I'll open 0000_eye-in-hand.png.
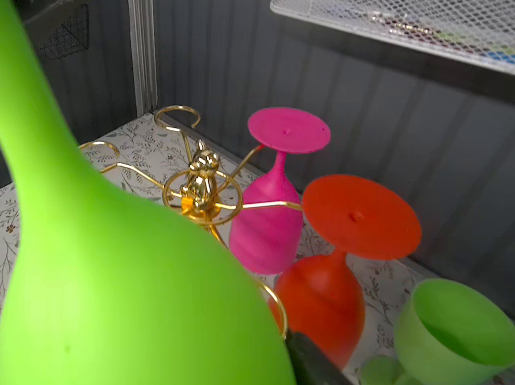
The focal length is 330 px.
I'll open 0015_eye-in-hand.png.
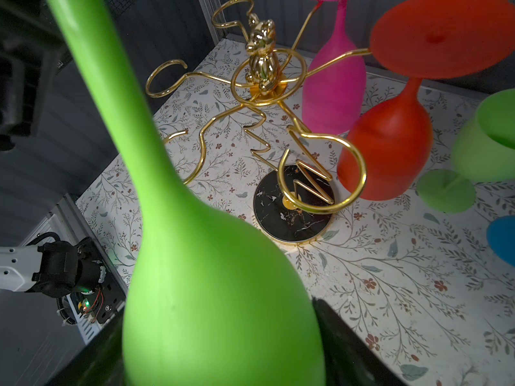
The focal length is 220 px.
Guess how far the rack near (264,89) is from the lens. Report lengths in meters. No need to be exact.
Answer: About 0.18 m.
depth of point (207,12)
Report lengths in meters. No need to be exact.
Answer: About 0.70 m.
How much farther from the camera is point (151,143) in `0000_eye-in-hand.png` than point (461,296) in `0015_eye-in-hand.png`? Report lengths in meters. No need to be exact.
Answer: 0.44 m.
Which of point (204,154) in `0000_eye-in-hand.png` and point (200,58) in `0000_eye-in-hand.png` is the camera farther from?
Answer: Point (200,58) in `0000_eye-in-hand.png`.
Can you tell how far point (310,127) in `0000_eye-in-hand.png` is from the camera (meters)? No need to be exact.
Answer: About 0.35 m.
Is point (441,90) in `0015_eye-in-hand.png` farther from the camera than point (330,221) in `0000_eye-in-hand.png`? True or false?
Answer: True.
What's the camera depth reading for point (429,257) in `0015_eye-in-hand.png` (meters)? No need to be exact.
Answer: About 0.38 m.
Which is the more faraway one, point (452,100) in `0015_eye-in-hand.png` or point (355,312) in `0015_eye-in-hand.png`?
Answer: Point (452,100) in `0015_eye-in-hand.png`.
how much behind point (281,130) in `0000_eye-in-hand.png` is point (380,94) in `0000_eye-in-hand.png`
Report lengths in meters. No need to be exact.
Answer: About 0.24 m.
